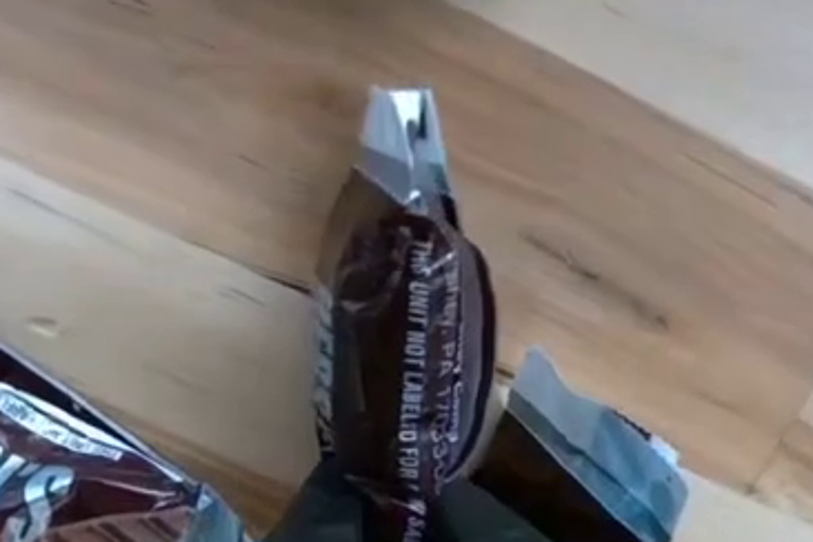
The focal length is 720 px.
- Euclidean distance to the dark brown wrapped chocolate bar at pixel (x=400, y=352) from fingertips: 3.0 cm.
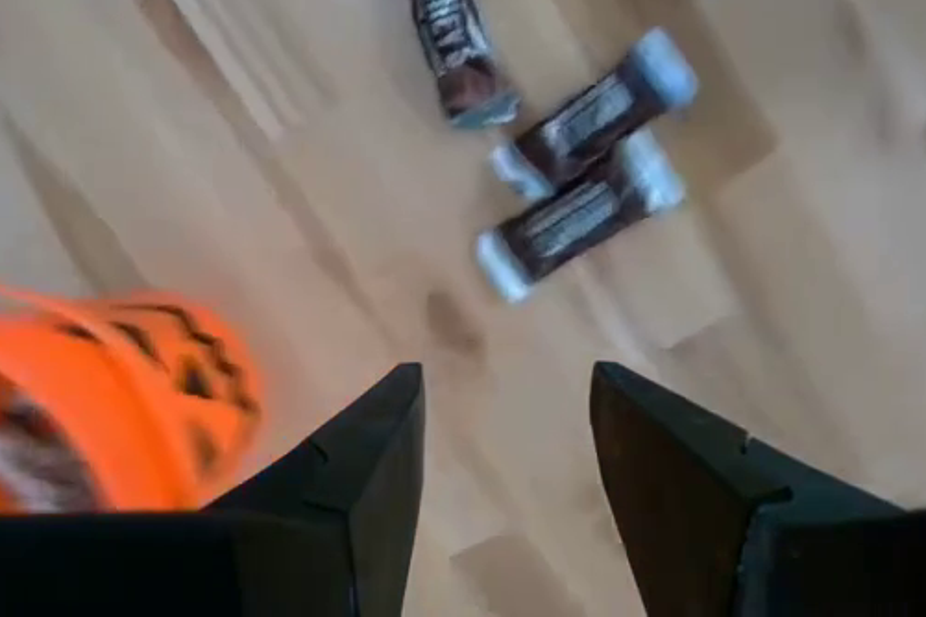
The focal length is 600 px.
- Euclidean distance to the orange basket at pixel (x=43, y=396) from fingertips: 14.8 cm.
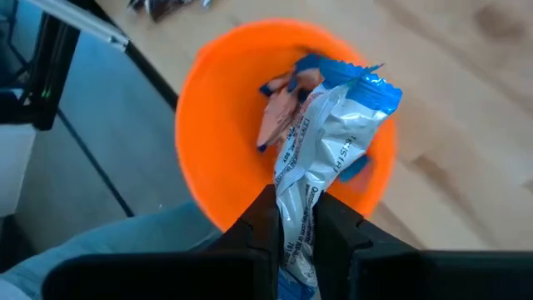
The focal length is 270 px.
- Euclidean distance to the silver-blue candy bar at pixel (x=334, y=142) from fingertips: 3.2 cm.
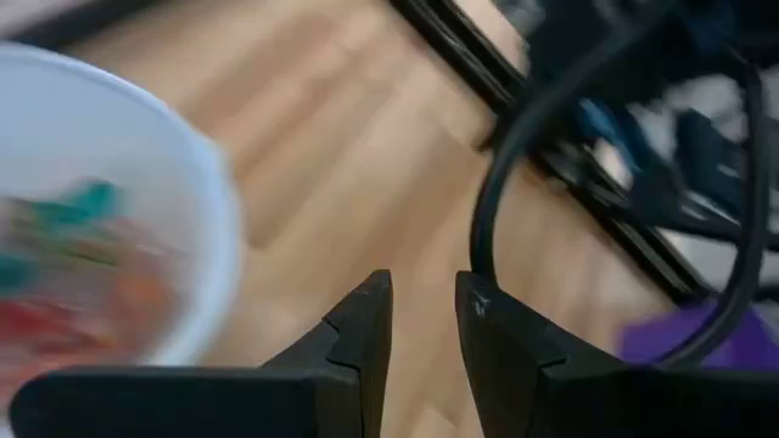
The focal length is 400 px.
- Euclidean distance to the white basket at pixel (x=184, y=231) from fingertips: 14.9 cm.
